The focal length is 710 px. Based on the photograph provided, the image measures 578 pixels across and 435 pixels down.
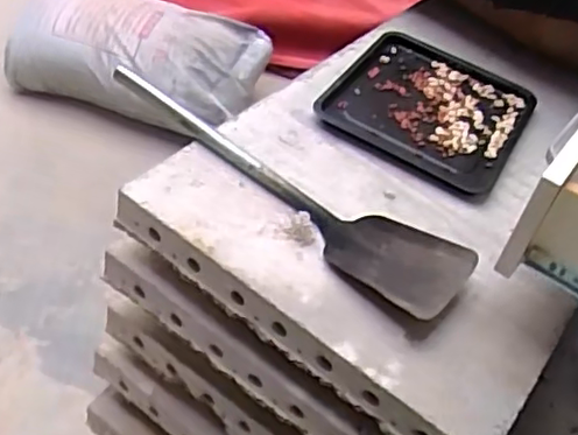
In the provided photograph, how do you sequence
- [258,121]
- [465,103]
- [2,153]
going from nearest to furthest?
1. [258,121]
2. [465,103]
3. [2,153]

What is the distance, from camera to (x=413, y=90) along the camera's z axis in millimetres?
1050

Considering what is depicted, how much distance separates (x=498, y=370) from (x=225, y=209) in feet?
1.13

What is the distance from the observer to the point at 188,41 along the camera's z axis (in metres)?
1.79

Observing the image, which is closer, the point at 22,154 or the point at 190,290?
the point at 190,290

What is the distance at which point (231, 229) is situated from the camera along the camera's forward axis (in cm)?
79.9

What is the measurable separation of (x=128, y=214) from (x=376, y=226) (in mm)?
286

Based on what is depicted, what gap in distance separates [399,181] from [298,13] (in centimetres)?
142.5

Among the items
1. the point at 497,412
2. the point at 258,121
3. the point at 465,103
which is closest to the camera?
the point at 497,412

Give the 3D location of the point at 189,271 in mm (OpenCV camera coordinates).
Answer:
(-111, 60, 802)

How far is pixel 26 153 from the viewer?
175.6cm

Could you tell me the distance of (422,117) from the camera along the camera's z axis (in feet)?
3.30

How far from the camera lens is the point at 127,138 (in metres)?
1.84

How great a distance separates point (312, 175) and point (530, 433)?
0.84m

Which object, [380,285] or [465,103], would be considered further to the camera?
[465,103]

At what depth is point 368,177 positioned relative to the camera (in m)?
0.90

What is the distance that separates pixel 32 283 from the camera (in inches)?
56.06

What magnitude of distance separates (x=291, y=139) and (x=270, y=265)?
22.4 cm

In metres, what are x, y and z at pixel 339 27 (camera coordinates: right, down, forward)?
(0.159, -0.596, 2.218)

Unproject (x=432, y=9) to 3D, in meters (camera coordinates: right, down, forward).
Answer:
(0.240, -0.347, 1.179)

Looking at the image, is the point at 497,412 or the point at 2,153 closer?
the point at 497,412

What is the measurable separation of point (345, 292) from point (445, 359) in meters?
0.12

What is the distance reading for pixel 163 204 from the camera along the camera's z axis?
0.81m
